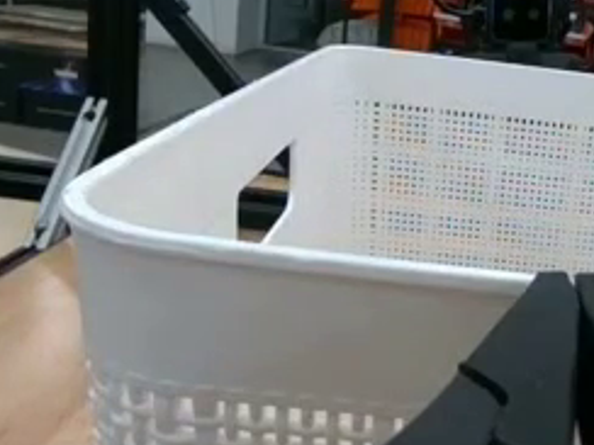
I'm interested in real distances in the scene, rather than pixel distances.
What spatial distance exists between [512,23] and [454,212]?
250 mm

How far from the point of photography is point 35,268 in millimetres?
688

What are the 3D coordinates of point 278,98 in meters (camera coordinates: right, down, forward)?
(-0.005, -0.040, 0.261)

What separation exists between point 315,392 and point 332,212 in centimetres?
23.5

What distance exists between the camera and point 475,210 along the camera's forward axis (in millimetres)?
386

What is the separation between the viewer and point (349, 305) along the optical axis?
11.6 cm

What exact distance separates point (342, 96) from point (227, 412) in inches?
9.96

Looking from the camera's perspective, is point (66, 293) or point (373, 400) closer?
point (373, 400)

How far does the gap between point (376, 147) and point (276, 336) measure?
0.902 ft

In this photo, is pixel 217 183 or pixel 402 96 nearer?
pixel 217 183

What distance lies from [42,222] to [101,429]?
634mm

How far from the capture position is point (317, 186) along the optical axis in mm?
337

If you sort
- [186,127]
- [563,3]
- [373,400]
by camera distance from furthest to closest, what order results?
[563,3], [186,127], [373,400]

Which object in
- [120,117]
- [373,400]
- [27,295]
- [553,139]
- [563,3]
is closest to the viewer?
[373,400]

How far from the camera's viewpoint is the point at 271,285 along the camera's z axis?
119 millimetres

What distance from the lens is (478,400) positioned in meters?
0.068

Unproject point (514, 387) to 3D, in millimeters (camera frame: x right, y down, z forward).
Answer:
(19, 15, 69)

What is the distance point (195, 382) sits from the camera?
0.418 feet

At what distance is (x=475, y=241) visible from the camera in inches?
15.34

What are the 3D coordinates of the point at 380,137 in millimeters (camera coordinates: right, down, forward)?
(42, -42, 387)

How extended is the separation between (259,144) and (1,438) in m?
0.304

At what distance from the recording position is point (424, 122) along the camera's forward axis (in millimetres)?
381

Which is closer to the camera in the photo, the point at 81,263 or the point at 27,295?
the point at 81,263
